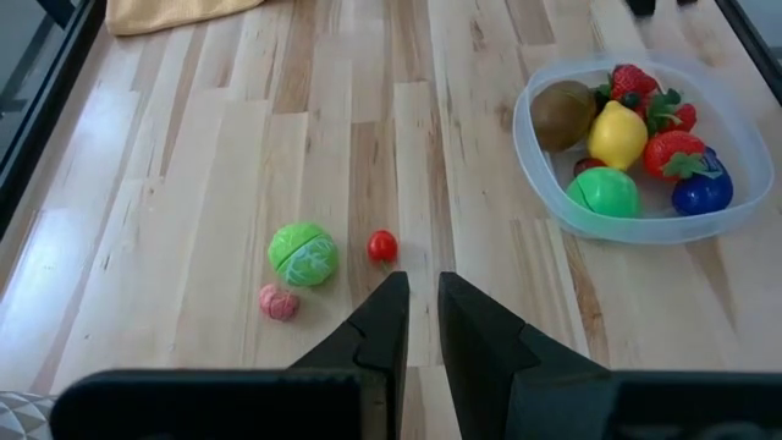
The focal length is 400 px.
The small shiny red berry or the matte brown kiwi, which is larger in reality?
The matte brown kiwi.
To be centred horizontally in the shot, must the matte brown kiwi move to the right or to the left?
Left.
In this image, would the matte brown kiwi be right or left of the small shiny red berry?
Right.
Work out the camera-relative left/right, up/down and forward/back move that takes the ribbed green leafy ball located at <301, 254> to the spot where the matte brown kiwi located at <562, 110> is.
Right by 7.9 inches, up by 4.4 inches and forward by 1.4 inches.
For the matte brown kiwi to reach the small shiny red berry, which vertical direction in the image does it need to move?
Down.
